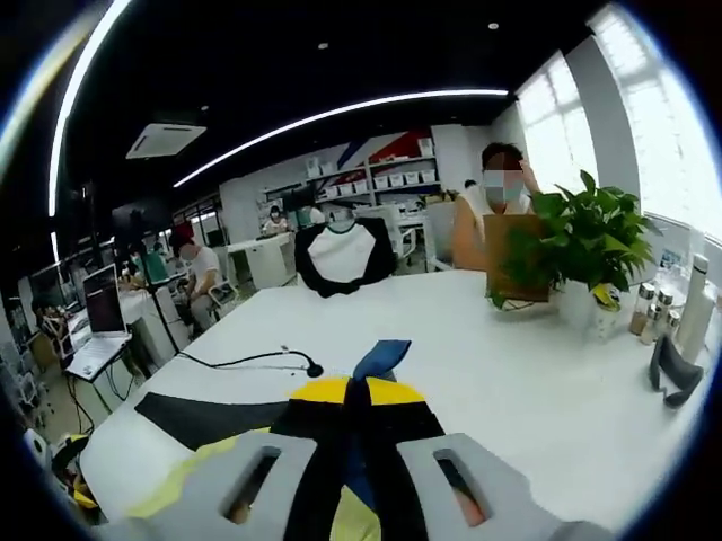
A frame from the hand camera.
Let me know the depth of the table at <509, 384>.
0.33 m

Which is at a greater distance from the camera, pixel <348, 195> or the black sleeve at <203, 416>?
pixel <348, 195>

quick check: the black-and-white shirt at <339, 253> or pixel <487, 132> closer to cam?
the black-and-white shirt at <339, 253>

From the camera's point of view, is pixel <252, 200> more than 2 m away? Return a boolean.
true

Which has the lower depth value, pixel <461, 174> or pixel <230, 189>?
pixel <461, 174>

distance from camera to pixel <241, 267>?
3.66 m

